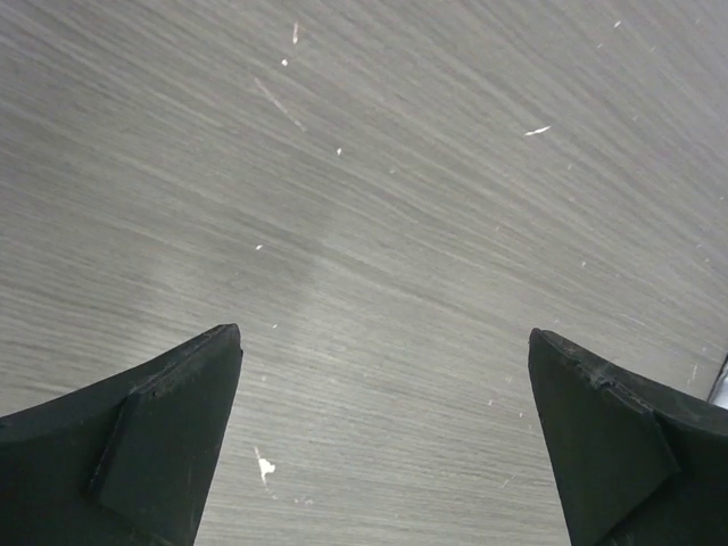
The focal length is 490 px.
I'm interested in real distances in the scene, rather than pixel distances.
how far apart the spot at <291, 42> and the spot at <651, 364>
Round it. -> The estimated distance from the spot at <651, 364> to the spot at <291, 42> is 16 in.
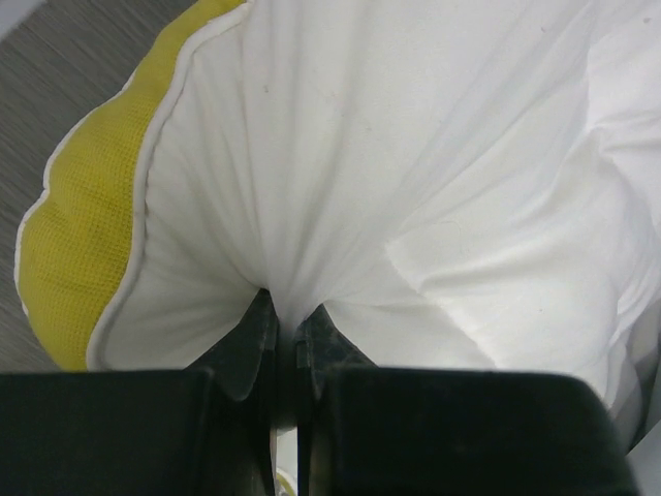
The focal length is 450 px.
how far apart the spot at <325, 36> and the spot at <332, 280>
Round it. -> The estimated distance from the spot at <332, 280> to the spot at <325, 36> is 3 in.
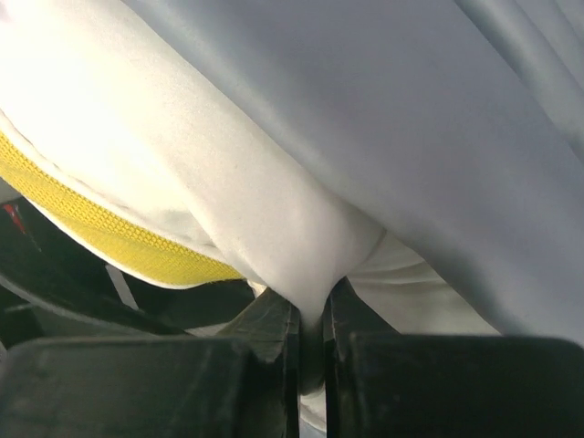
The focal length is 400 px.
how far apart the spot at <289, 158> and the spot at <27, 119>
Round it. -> The estimated distance from the spot at <27, 119> to the spot at <289, 158> is 3 in.
